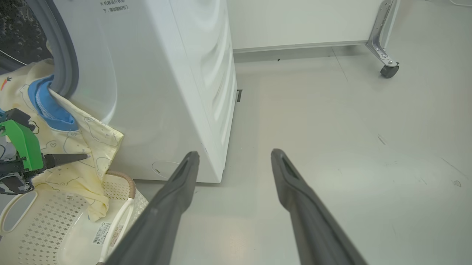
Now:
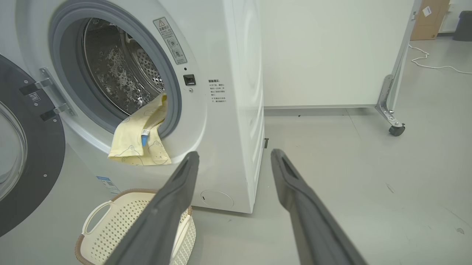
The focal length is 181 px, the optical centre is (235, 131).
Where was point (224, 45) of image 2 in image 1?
out of view
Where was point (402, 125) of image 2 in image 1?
[397, 64]
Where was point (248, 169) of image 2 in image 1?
[206, 130]
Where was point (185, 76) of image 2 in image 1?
out of view
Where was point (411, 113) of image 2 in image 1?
[404, 51]
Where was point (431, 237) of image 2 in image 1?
[429, 192]
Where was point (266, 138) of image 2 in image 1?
[239, 89]
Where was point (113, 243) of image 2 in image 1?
[51, 236]
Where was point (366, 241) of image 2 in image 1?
[356, 202]
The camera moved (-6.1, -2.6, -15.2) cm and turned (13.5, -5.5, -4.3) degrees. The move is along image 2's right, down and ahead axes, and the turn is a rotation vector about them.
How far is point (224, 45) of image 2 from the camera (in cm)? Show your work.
Same point in image 1: out of view, so can't triangulate
Depth ≈ 30.1 cm
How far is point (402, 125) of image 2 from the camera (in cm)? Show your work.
Same point in image 1: (397, 64)
Lens distortion: too large to triangulate
Depth ≈ 81.5 cm
